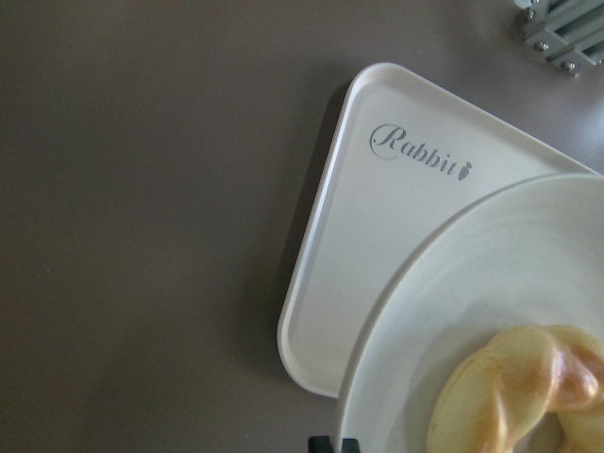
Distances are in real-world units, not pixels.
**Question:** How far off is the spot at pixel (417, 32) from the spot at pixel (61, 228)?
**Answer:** Just about 11.3 in.

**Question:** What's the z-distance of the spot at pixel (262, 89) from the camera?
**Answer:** It's 11.7 in away.

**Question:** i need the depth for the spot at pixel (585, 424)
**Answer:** It's 7.2 in away.

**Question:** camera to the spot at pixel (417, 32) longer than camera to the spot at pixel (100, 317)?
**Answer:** Yes.

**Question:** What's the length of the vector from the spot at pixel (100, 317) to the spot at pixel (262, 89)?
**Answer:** I get 7.0 in.

